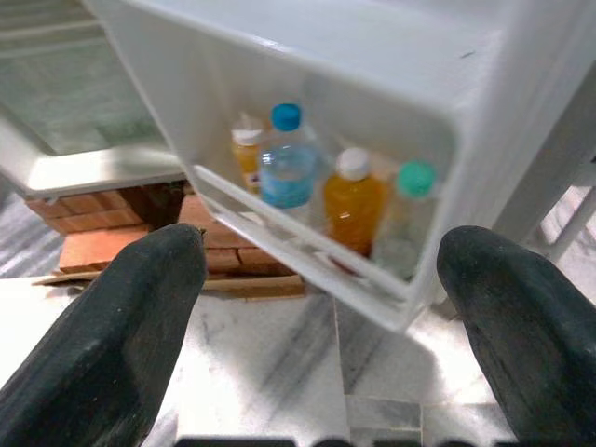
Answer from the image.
Give me the depth of point (483, 325). I need it in centimetres. -> approx. 8.3cm
Check whether point (74, 135) lies at a greater depth than the white cap at (353, 164). -> yes
Between the green cap at (416, 178) and the marble floor at (270, 353), what's closest to the camera? -> the green cap
Less than 60cm from the camera: is that where the blue label at (286, 191) is? -> yes
I'd like to know how much farther point (84, 206) is than point (397, 208) from where the camera is. I need it in centimetres. -> approx. 43.7cm
Find the depth of point (355, 200). I need it in centimetres. -> approx. 38.0cm
